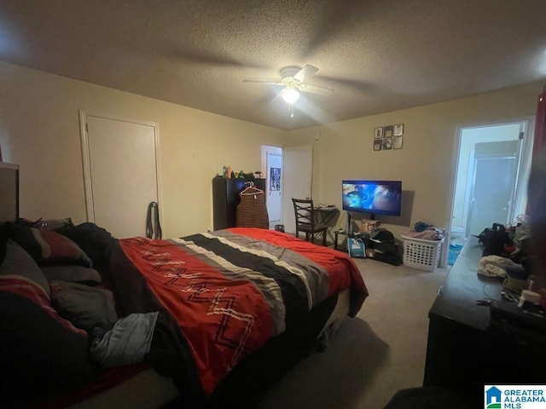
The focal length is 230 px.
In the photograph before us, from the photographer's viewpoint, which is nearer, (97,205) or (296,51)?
(296,51)

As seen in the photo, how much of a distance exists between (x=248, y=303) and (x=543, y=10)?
2515mm

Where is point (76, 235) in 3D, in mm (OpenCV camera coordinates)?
(-1666, 264, 1937)

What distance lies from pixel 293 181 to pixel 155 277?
13.0 feet

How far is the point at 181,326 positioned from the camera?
1.00 m

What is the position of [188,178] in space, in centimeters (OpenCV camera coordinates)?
(-135, -42, 368)

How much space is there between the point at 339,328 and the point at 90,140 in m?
3.41

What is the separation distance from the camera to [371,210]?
3.75m

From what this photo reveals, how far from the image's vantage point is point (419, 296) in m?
2.52

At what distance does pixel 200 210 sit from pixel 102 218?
1357mm

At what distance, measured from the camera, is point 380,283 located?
2.82 metres

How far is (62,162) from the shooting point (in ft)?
8.47

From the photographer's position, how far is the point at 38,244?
4.50ft

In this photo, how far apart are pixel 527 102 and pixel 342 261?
9.60 ft

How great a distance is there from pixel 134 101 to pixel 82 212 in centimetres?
155

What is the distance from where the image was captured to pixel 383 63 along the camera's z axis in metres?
2.12

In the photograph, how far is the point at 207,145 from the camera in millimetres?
3842

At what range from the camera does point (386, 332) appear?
194 centimetres

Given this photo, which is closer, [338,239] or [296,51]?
[296,51]

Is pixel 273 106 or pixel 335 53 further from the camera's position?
pixel 273 106

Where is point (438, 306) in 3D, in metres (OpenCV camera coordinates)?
(0.77, 0.47, 1.06)

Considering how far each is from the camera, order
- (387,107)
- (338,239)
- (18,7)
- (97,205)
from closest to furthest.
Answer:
(18,7)
(97,205)
(387,107)
(338,239)

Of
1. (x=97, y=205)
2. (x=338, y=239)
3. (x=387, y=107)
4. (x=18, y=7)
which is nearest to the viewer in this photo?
(x=18, y=7)
